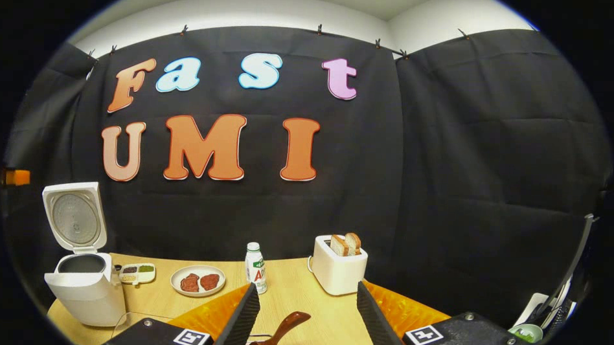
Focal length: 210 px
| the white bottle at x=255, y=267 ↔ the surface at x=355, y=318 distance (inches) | 13.3 |
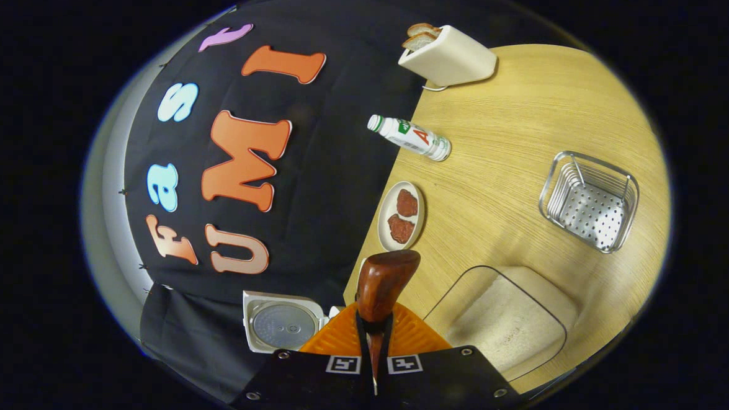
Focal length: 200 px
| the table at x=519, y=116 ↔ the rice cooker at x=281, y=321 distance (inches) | 29.6 |
